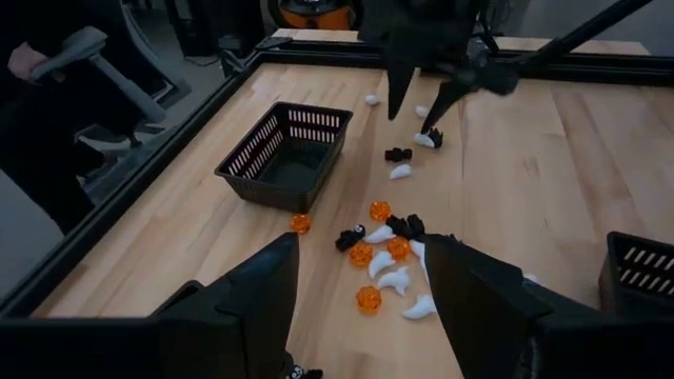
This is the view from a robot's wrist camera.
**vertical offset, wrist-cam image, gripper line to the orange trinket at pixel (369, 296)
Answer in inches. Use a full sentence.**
In the gripper's frame, the orange trinket at pixel (369, 296)'s up/down displacement from the approach line is 5.4 inches down.

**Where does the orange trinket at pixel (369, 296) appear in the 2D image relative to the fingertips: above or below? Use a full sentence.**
The orange trinket at pixel (369, 296) appears below the fingertips in the 2D image.

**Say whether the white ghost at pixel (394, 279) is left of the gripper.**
Nope

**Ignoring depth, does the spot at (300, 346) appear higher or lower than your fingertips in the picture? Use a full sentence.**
The spot at (300, 346) is lower in the picture.

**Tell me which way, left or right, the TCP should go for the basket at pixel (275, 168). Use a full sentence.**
To bring the tool in line with the basket at pixel (275, 168), nudge it left.

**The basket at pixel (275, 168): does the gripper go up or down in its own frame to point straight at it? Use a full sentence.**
For pointing at the basket at pixel (275, 168), the required vertical shift in the gripper's own frame is down.

